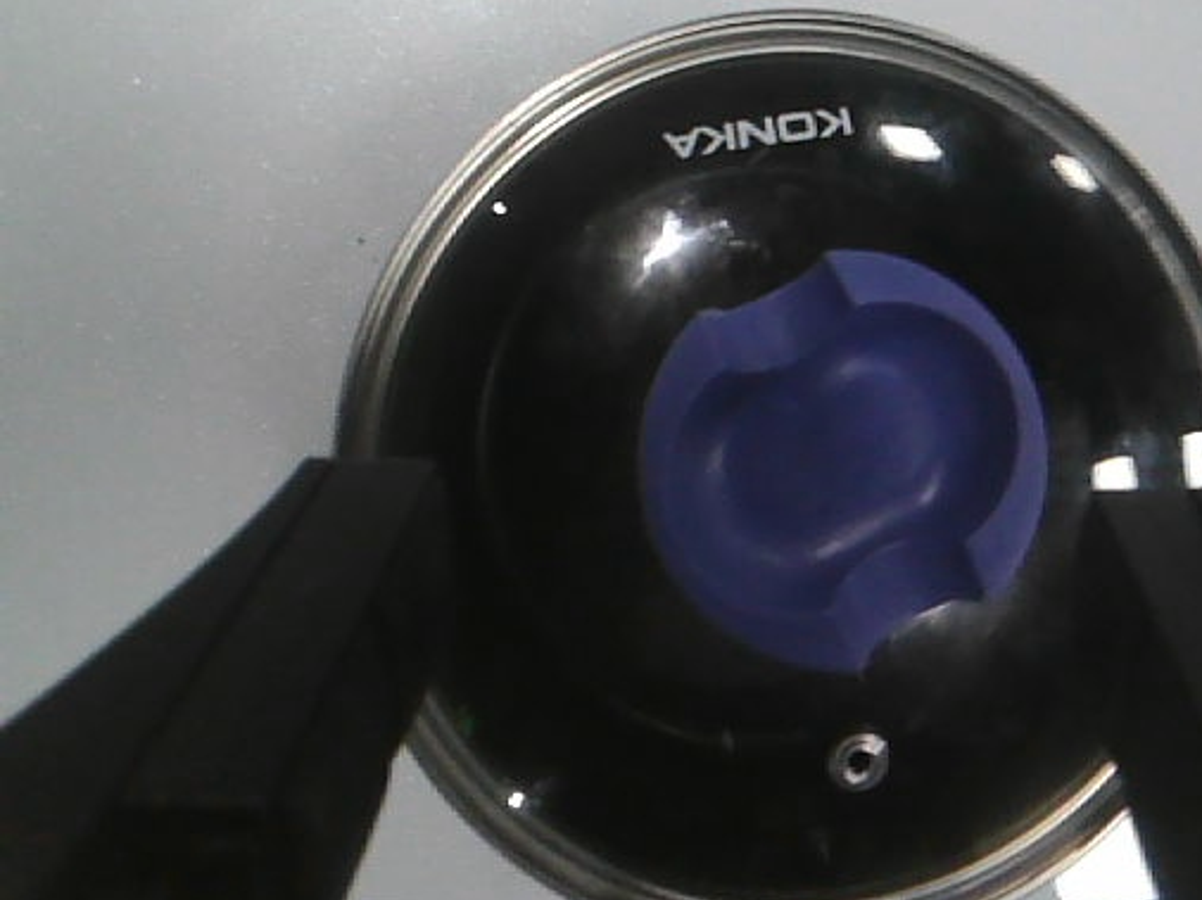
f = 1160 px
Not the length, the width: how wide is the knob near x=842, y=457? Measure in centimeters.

approximately 6.1 cm

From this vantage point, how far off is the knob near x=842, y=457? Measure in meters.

approximately 0.177 m

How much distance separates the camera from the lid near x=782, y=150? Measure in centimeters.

approximately 21.7 cm

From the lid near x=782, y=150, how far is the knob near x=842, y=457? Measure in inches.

approximately 2.6 in

